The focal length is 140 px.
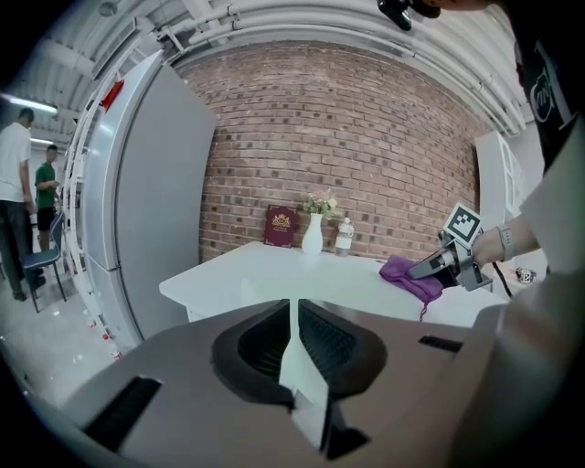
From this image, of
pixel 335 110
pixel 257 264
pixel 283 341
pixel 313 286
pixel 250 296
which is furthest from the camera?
pixel 335 110

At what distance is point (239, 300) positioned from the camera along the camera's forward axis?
0.256 m

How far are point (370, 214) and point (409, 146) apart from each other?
573mm

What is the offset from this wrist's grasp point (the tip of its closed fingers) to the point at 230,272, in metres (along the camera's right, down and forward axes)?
(-0.184, 0.060, 0.258)

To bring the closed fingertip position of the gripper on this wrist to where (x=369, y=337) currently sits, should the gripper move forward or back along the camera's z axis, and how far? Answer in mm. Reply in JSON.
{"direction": "back", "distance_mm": 66}

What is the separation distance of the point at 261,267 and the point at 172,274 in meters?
0.538

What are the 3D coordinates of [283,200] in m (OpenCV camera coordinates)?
(-0.048, -0.186, 0.771)

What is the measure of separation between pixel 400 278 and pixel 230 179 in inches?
36.20

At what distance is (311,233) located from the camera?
66.6 centimetres

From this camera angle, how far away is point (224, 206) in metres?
0.800

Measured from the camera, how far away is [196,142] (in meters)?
0.579

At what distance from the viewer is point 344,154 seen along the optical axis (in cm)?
71.2

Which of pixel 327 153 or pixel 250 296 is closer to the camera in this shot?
pixel 250 296

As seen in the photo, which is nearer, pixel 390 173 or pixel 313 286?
pixel 313 286

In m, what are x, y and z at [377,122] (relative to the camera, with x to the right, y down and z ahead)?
(0.544, -0.710, 0.662)

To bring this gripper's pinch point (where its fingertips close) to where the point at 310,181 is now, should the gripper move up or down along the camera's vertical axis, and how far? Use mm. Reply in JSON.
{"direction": "up", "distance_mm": 346}

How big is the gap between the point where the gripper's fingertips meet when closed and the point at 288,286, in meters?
0.252

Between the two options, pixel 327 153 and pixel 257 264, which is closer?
pixel 257 264

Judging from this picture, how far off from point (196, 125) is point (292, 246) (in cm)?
86.2

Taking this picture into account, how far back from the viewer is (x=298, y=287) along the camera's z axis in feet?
1.139

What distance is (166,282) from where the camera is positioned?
0.242 metres

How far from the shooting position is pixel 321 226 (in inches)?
30.45

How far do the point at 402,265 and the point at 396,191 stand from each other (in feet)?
2.213

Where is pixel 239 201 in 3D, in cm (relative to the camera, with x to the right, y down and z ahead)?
(-32.1, -19.1, 79.0)

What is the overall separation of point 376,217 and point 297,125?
723mm

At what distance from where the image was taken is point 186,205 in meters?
0.628

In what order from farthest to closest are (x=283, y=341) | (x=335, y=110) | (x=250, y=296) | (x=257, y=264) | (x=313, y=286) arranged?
(x=335, y=110), (x=257, y=264), (x=313, y=286), (x=250, y=296), (x=283, y=341)
